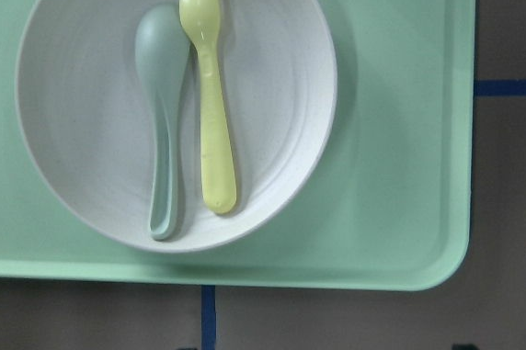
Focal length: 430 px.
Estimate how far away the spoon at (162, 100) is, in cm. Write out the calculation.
True size: about 14.7 cm
Edge pixels: (162, 5), (162, 239)
Size in the image = 239 - 5 = 234 px
Distance = focal length * true size / size in the image = 430 * 14.7 / 234 = 27.0 cm
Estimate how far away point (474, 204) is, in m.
0.269
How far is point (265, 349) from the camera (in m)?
0.283
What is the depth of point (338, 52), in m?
0.272
